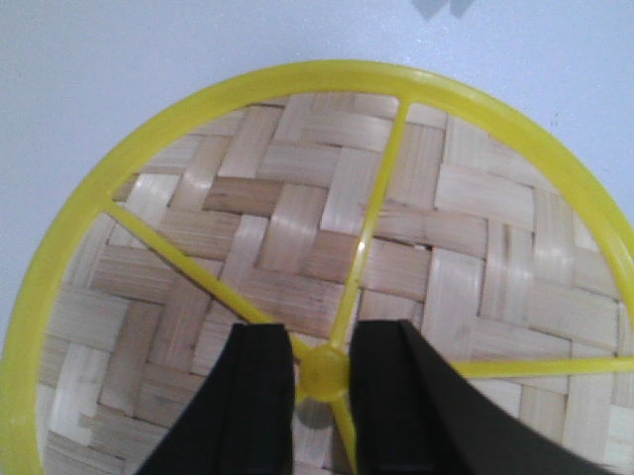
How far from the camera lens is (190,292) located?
146 mm

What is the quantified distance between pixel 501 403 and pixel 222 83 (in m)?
0.133

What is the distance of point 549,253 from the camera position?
15.2 centimetres

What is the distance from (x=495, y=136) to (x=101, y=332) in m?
0.142

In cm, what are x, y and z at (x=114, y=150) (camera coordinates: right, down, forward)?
(-6.6, -2.5, 16.3)

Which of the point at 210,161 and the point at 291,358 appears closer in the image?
the point at 291,358

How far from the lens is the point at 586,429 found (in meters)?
0.136

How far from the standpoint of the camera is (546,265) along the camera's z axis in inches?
5.93

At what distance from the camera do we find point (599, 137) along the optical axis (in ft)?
1.021

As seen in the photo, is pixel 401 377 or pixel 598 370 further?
pixel 598 370

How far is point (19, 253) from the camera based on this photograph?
0.308 metres

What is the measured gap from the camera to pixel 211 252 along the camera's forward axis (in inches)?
5.87

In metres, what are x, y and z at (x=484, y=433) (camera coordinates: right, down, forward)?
(0.025, 0.030, 0.071)

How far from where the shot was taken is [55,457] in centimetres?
14.3

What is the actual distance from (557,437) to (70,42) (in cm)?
35.7

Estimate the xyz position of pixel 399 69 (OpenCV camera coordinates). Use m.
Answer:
(0.030, -0.054, 0.170)

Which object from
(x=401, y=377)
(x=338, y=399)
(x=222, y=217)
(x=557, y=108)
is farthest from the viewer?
(x=557, y=108)

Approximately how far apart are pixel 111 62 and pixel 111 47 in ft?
0.036

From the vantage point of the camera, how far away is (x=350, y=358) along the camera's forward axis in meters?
0.108

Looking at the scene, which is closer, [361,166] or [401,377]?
[401,377]

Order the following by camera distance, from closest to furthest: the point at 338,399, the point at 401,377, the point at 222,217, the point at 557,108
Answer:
1. the point at 401,377
2. the point at 338,399
3. the point at 222,217
4. the point at 557,108

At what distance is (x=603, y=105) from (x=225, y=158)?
10.62 inches

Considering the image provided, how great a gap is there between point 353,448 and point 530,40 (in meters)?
0.300
